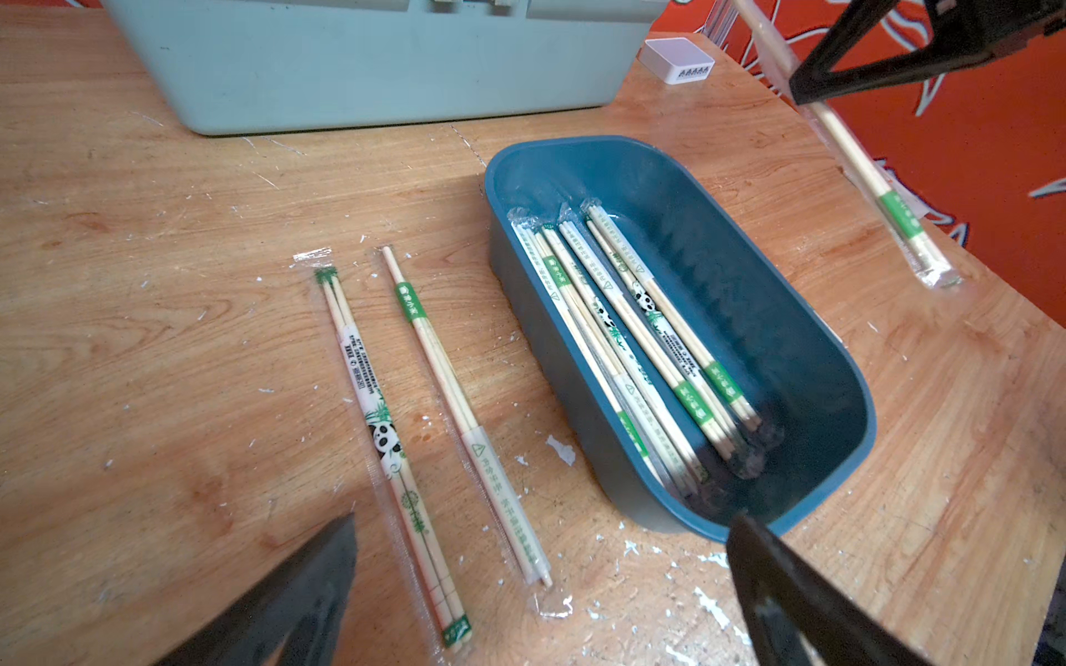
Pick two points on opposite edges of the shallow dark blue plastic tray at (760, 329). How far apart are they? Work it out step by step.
True size ≈ 23.6 cm
Edges: (495, 156), (807, 514)
Apparent size = √((807 − 495)² + (514 − 156)²) = 475 px
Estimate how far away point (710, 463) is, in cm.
22.7
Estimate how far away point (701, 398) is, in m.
0.24
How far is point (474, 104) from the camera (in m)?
0.34
